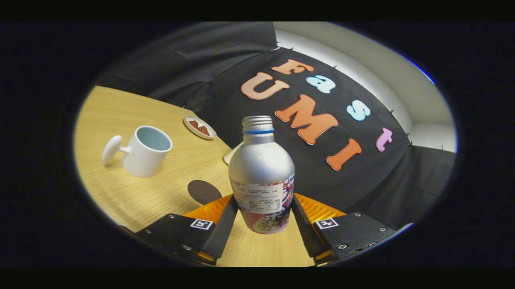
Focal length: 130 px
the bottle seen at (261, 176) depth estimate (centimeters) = 10.0
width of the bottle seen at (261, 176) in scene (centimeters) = 5.8
